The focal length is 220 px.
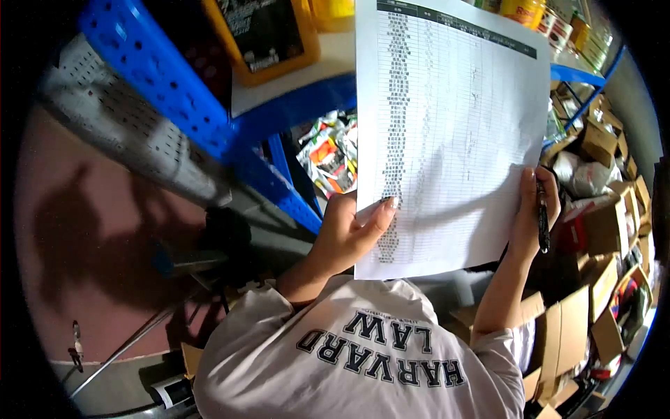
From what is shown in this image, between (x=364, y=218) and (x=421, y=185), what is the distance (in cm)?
6.3

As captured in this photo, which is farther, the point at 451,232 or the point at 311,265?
the point at 311,265

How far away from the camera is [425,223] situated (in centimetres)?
20.1

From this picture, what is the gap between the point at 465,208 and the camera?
0.639ft

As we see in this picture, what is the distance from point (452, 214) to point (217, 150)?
277mm

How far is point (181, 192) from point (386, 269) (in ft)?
4.241

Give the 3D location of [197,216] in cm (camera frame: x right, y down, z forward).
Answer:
(-88.9, 2.8, 110.8)

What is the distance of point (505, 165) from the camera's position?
0.176 metres

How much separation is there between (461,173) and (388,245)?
0.338 ft

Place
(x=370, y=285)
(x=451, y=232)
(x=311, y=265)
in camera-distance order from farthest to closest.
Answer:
(x=370, y=285), (x=311, y=265), (x=451, y=232)

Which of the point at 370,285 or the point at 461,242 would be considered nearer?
the point at 461,242

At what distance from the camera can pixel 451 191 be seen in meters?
0.188

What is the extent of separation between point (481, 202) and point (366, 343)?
20.5cm

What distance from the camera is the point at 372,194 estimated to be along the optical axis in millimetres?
192

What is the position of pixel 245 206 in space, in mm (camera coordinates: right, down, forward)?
(-719, -42, 1489)

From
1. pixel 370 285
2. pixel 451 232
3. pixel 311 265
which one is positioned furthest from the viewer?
pixel 370 285

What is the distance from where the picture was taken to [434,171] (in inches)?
7.23

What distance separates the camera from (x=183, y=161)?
36.50 inches

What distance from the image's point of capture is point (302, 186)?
2.209 ft

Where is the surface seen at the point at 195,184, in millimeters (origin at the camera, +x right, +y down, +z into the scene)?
(-907, -173, 1096)

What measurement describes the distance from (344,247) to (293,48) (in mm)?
216

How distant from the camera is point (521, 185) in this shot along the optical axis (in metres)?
0.179
